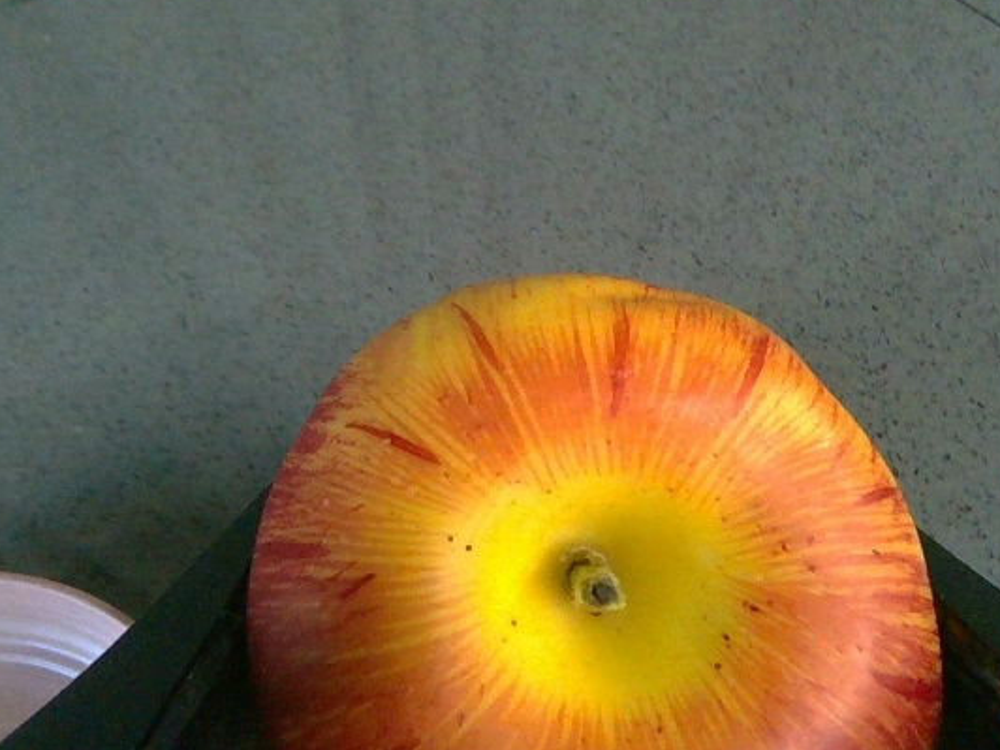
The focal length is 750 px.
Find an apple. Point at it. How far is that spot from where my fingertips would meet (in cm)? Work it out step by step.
Where the fingertips would meet: pixel (546, 486), depth ≈ 10.2 cm
Apple: pixel (579, 525), depth ≈ 6.8 cm
Forward = object depth - fingertip depth = 6.8 - 10.2 = -3.4 cm
Right of the fingertips ≈ 0.0 cm
Down from the fingertips ≈ -0.3 cm
Straight-line distance = √(forward² + right² + down²) = √((-3.4)² + 0.0² + (-0.3)²) = 3.4 cm
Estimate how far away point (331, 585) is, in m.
0.07
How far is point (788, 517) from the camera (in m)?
0.07
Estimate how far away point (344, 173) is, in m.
0.34
